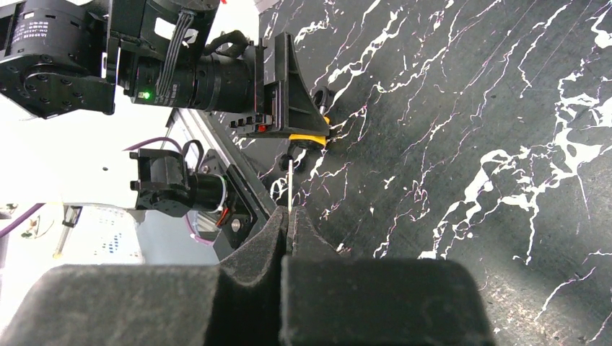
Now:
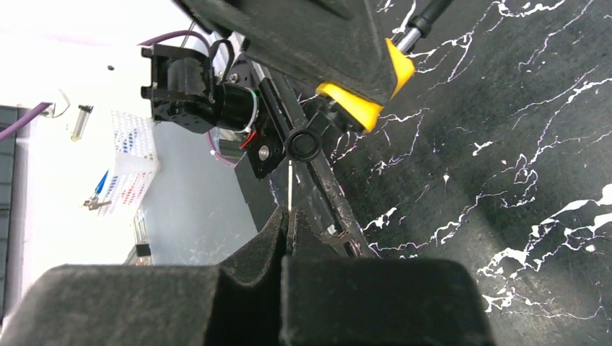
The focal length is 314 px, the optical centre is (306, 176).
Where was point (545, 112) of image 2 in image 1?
[420, 149]
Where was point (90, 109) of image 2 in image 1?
[73, 223]
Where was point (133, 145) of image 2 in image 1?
[118, 245]
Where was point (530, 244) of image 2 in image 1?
[435, 243]
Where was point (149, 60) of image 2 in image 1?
[136, 161]
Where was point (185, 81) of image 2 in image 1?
[166, 174]
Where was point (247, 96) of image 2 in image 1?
[217, 180]
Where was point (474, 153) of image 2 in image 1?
[385, 186]
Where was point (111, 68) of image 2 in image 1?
[105, 168]
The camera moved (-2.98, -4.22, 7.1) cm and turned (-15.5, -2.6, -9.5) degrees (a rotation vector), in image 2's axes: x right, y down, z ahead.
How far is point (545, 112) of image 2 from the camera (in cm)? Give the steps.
Match in image 1: (420, 149)
Lens distortion: small
With the camera's turn undone = (420, 149) rotated by (15.5, 2.6, 9.5) degrees = (454, 81)
Parallax in x = 454 - 545 = -91 px
Pixels from centre = 454 - 306 = 148 px
Depth = (focal length * move right - pixels from centre * move ahead) / parallax = (314 * (-2.98) - 148 * 7.1) / (-91) = (-935.72 - 1050.8) / (-91) = -1986.52 / (-91) = 21.8 cm
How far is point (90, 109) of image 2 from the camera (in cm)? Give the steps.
Match in image 1: (73, 223)
Lens distortion: small
With the camera's turn undone = (73, 223) rotated by (15.5, 2.6, 9.5) degrees = (94, 100)
Parallax in y = 100 - 109 = -9 px, too small to triangulate
Estimated depth ~ 111.7 cm
